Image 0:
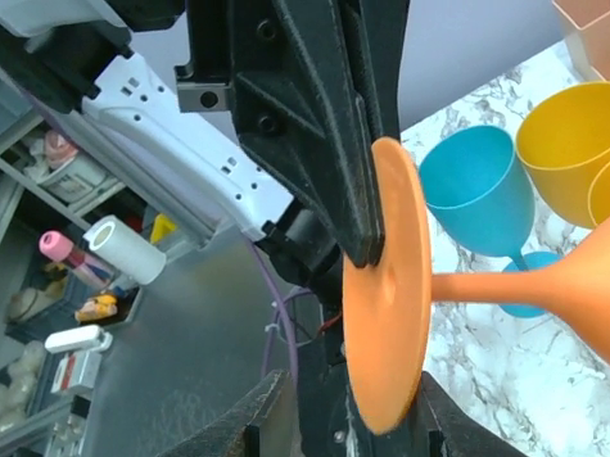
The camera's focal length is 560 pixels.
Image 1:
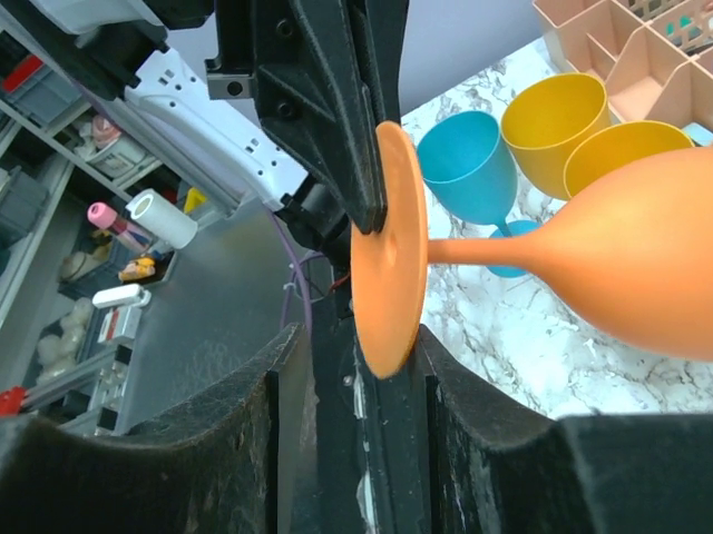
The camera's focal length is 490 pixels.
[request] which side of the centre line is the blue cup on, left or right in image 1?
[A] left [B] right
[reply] B
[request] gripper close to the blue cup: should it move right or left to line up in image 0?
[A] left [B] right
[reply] B
